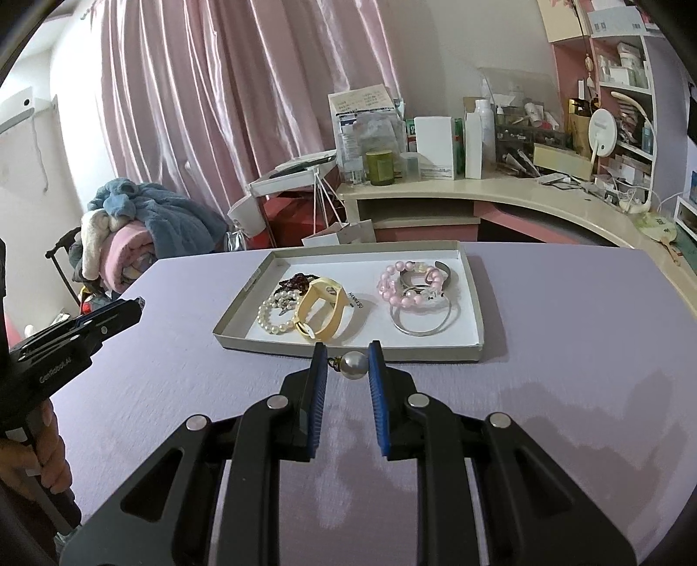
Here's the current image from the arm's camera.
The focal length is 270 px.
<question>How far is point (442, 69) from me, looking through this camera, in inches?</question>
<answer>Roughly 28.5 in from the viewpoint.</answer>
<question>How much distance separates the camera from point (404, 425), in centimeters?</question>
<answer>7.2 cm, roughly.</answer>
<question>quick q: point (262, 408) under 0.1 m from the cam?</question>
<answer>Yes.</answer>
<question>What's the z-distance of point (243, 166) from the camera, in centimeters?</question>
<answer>99.1 cm from the camera.</answer>
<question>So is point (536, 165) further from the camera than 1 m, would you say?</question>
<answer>No.</answer>
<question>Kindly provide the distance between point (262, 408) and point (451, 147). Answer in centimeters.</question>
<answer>About 76.5 cm, straight-line.</answer>
